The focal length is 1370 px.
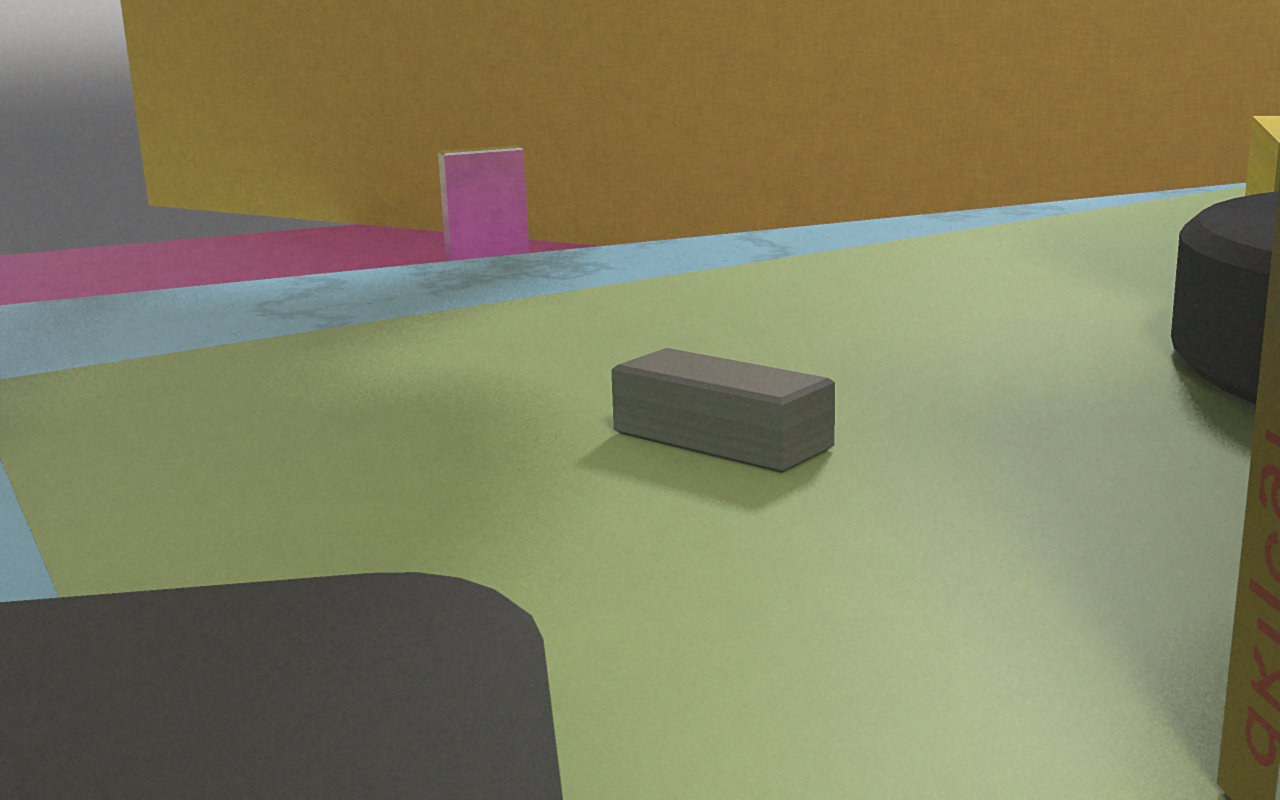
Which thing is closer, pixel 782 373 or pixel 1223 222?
pixel 782 373

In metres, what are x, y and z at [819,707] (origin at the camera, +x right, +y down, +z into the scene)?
(0.025, 0.042, 0.189)

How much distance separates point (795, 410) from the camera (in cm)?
27.5

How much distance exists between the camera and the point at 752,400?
276 millimetres

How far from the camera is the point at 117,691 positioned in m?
0.179

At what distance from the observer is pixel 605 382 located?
34.4 centimetres

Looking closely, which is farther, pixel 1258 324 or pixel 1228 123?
pixel 1228 123

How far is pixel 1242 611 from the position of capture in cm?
15.8

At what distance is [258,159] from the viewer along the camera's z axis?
4.943 m

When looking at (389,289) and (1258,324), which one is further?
(389,289)

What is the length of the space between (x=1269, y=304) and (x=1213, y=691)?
6.6cm

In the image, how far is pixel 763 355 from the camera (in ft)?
1.192

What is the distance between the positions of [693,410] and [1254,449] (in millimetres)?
146

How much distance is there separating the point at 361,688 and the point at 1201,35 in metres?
3.378

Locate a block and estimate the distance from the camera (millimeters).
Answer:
[725,408], 282 millimeters

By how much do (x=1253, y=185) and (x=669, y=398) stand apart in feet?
1.145

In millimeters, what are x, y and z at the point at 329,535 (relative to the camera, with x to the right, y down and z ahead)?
(-57, 25, 254)

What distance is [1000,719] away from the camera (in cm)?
18.4
